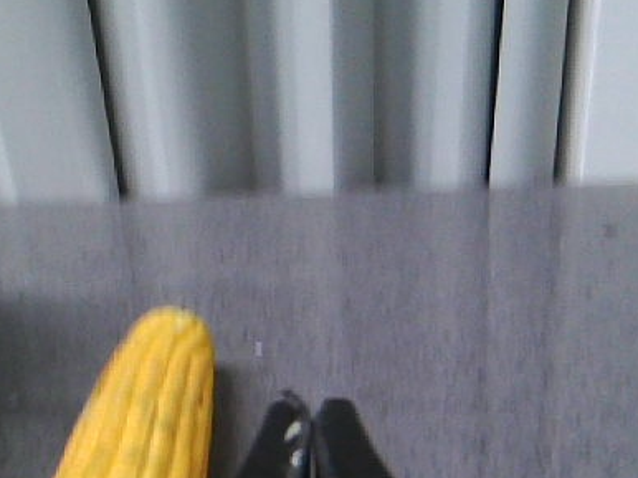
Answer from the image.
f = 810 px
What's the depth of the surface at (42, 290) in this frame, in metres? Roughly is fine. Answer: 0.51 m, roughly.
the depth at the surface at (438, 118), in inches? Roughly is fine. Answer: Somewhere near 26 in.
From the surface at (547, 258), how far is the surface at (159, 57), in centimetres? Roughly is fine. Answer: Best guess: 33 cm.
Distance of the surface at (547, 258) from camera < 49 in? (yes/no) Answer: yes
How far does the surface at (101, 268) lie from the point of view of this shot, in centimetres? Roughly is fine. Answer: Maybe 53 cm.
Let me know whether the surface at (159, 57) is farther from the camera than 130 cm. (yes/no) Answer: no
